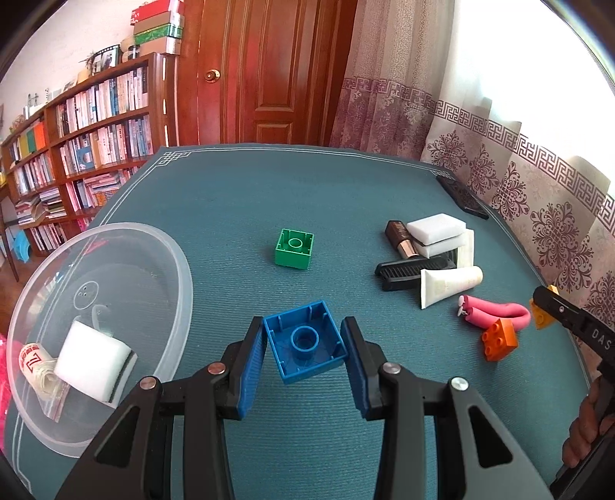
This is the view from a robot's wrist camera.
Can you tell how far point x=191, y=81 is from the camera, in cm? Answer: 79.0
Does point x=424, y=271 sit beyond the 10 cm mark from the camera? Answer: Yep.
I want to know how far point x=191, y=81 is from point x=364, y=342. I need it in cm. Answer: 127.5
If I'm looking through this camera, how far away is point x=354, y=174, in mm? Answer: 407
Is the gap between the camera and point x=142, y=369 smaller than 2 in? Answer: Nope.
